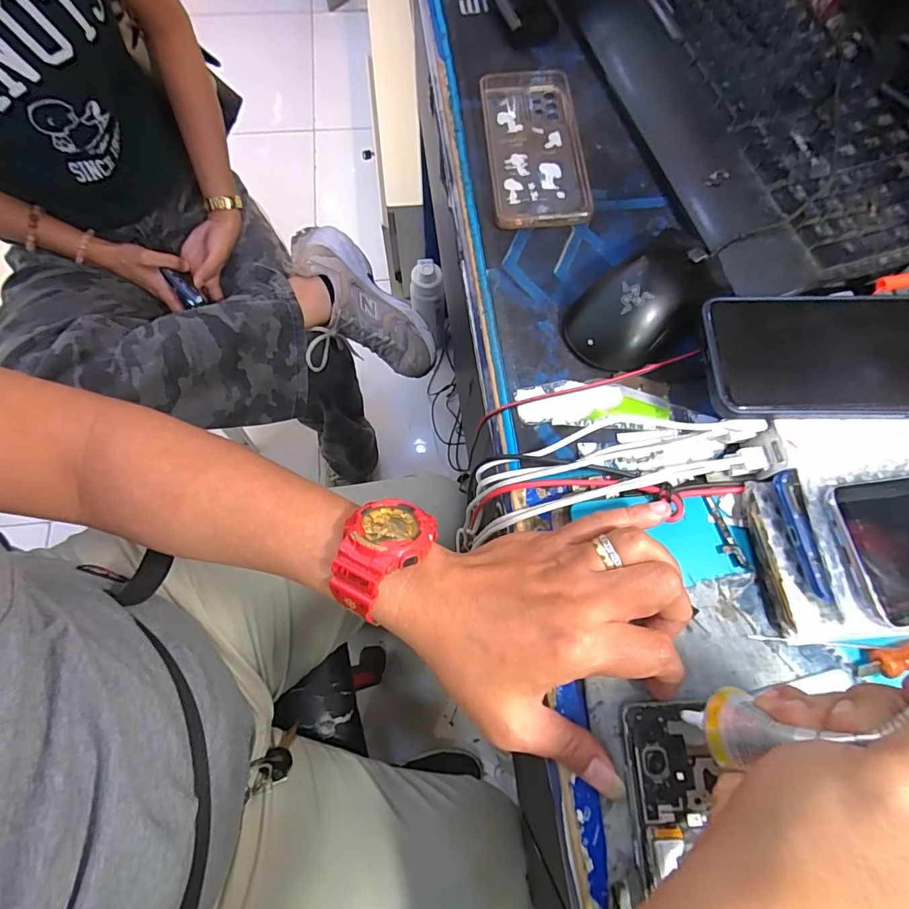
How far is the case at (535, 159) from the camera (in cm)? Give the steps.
Opposite edges: (524, 71), (544, 228)
Physical size ≈ 13.2 cm
Size in pixels = √((544 − 524)² + (228 − 71)²) = 158 px
Focal length ≈ 460 px
Distance = focal length × physical size ÷ size in pixels = 460 × 13.2 ÷ 158 = 38.4 cm
